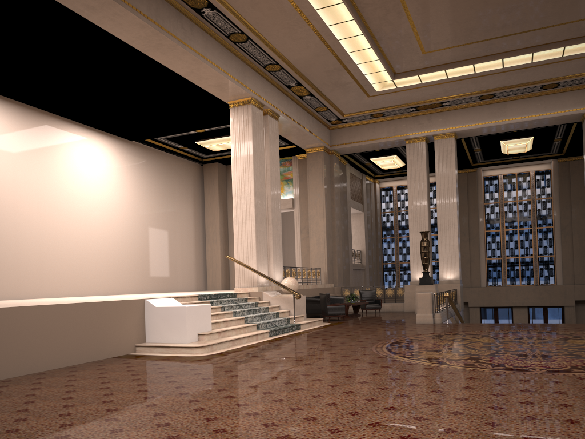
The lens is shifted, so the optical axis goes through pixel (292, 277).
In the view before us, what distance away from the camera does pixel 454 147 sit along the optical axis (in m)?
18.0

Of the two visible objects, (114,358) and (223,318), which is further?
(223,318)

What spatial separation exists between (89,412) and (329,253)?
50.1 ft

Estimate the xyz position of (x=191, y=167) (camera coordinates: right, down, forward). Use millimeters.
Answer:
(-4224, -4585, 20968)

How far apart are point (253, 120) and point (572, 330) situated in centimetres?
954

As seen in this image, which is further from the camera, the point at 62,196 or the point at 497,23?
the point at 62,196

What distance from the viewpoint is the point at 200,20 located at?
11510 millimetres

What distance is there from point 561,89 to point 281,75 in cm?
925

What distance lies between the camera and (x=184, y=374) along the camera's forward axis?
6.69m

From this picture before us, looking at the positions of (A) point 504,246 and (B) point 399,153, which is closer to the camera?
(B) point 399,153

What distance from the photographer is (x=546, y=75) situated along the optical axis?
51.0 feet

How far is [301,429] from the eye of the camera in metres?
4.01

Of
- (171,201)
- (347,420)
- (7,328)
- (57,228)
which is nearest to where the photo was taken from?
(347,420)

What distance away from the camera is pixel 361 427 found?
13.1ft

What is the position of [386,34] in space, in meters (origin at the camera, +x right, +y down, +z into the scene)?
(2.40, -6.20, 12.83)

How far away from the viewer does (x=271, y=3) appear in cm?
1103

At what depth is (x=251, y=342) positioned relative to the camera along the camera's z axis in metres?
10.2

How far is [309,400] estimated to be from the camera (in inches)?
196

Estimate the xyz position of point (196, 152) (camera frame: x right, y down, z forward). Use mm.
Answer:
(-3829, -4975, 20138)

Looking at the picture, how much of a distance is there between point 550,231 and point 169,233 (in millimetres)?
17130

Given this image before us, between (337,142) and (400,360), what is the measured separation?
13.9m

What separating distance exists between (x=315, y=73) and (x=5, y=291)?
10488mm

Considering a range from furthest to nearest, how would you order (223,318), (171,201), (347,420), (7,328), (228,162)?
(228,162) → (171,201) → (223,318) → (7,328) → (347,420)
